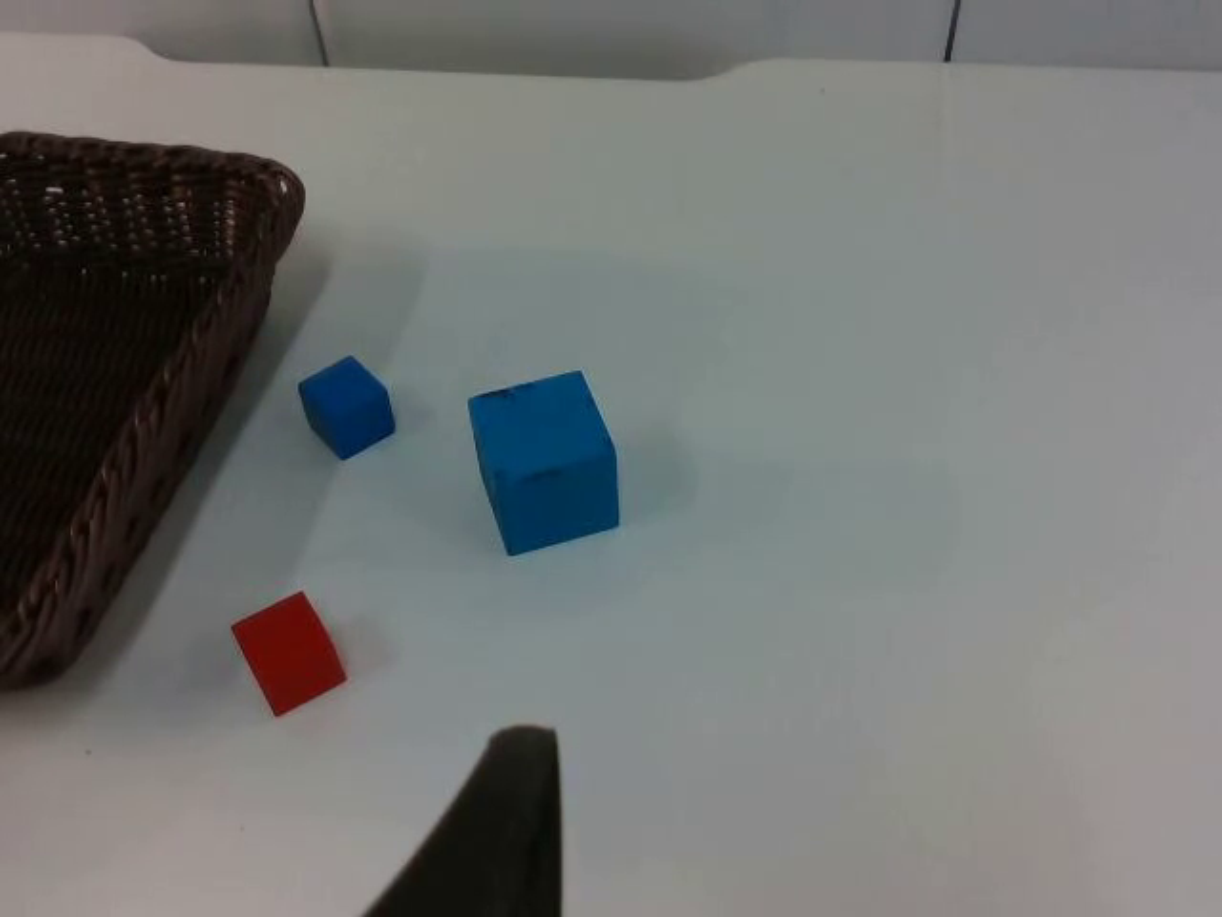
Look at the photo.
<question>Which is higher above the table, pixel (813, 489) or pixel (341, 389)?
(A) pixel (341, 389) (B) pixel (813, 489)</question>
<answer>A</answer>
